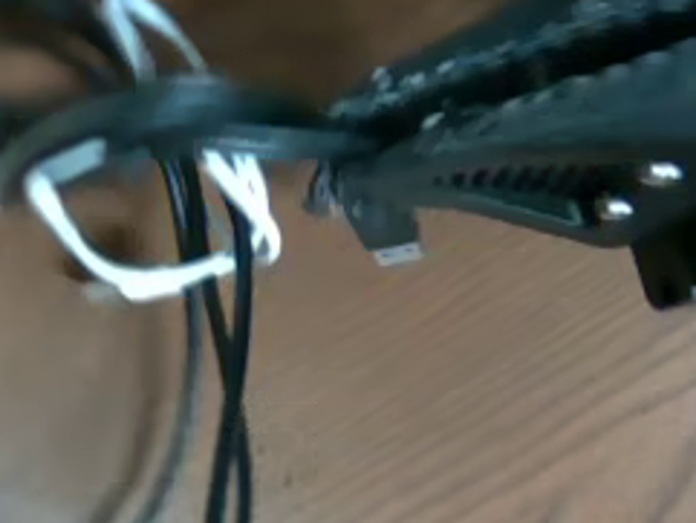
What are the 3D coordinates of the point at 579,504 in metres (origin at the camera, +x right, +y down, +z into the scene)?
(0.081, 0.088, 0.354)

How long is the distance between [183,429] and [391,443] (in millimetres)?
74

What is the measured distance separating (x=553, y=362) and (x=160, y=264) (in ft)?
0.496

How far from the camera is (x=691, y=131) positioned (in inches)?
7.44

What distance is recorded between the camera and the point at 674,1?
7.87 inches

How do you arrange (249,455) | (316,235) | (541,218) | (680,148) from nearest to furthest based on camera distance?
(680,148)
(541,218)
(249,455)
(316,235)

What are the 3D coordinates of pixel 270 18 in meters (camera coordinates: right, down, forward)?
(-0.027, -0.079, 0.317)

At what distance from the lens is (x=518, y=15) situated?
0.206 m

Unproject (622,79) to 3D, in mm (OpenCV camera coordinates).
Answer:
(50, -34, 196)

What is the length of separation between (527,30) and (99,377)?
0.150m

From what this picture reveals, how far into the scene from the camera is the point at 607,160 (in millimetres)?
199

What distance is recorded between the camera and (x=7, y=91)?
269mm

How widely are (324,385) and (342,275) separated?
37 millimetres

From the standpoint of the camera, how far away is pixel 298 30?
0.322 metres

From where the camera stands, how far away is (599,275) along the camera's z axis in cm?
37.2

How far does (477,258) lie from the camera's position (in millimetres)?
346

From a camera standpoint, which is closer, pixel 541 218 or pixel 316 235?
pixel 541 218

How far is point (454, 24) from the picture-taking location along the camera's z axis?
13.95 inches

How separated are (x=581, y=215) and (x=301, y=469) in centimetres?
12.3

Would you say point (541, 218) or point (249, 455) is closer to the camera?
point (541, 218)

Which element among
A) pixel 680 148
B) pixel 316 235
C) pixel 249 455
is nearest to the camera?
pixel 680 148

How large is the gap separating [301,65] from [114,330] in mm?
110

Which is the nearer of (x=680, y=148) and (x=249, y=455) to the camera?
(x=680, y=148)
